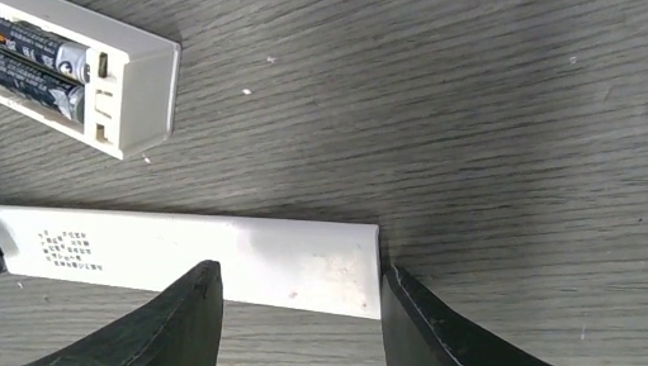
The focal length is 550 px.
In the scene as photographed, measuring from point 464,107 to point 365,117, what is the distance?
0.079ft

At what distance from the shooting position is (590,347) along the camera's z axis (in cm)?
13.4

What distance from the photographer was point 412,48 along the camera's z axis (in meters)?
0.127

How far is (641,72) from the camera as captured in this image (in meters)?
0.111

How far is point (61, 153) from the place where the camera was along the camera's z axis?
0.610 feet

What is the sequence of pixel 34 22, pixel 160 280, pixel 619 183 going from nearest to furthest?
pixel 619 183 < pixel 34 22 < pixel 160 280

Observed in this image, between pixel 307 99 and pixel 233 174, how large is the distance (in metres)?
0.034

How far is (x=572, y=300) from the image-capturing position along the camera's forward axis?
0.132 metres

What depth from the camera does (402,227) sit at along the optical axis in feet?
0.471

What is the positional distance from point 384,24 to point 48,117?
0.095 m

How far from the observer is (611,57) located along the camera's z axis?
0.366ft

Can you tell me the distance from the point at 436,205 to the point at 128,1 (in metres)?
0.100

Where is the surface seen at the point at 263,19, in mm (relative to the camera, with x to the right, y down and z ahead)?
(-15, -41, 139)

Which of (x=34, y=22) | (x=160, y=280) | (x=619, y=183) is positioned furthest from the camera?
(x=160, y=280)

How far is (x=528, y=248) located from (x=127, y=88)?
0.106m

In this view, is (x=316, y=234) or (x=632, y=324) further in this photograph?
(x=316, y=234)

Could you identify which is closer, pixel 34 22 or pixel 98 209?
pixel 34 22

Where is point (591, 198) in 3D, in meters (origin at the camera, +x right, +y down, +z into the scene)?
(0.059, 0.003, 0.122)

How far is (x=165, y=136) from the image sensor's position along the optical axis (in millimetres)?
161

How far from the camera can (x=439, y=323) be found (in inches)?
3.93

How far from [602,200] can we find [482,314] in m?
0.042

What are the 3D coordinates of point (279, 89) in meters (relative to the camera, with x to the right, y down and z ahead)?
(-0.012, -0.024, 0.144)

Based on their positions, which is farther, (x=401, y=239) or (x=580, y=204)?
(x=401, y=239)
